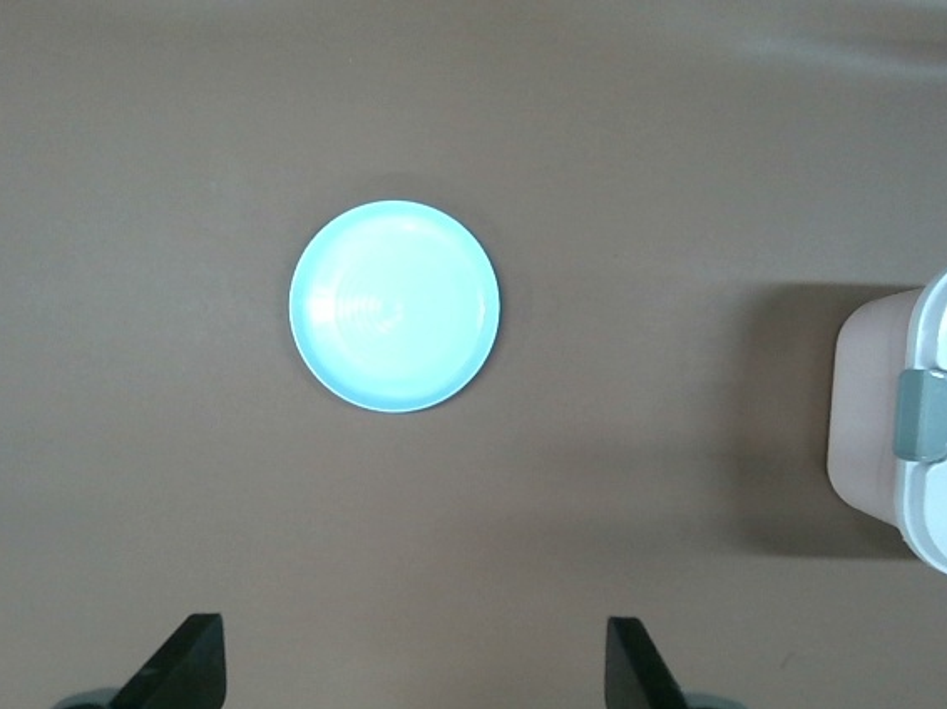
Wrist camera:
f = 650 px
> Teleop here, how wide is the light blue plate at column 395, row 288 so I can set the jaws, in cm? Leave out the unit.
18.5
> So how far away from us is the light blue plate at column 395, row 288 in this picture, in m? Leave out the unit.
0.580
